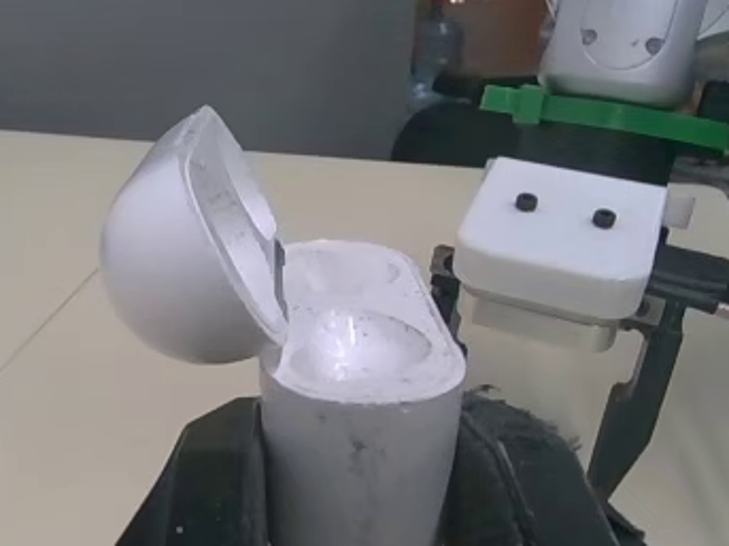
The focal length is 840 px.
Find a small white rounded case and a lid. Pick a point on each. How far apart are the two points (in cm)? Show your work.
Small white rounded case: at (362, 362), depth ≈ 8.1 cm
Lid: at (192, 256), depth ≈ 7.7 cm
Difference in the image plane ≈ 1.9 cm
Depth difference = 8.1 − 7.7 = 0.4 cm
Total distance = √(difference in the image plane² + depth difference²) = √(1.9² + 0.4²) = 1.9 cm
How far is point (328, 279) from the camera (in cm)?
9.4
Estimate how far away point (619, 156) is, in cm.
24.3
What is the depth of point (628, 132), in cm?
24.0
